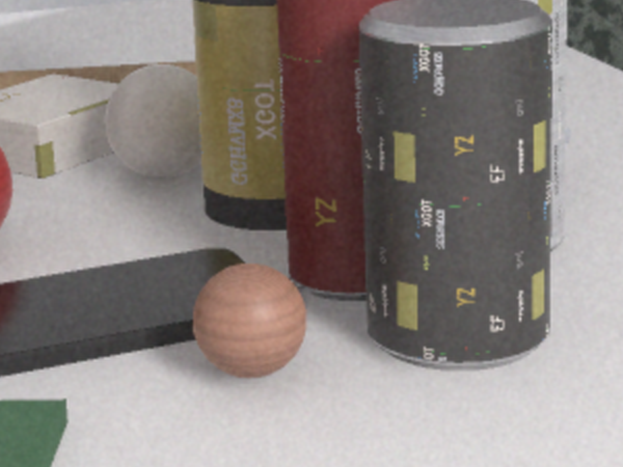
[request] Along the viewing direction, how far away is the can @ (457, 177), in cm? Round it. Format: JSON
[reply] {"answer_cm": 50}
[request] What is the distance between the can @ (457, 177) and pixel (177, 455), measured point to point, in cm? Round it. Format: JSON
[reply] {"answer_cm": 13}
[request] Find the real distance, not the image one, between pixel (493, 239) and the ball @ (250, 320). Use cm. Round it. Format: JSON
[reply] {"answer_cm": 9}
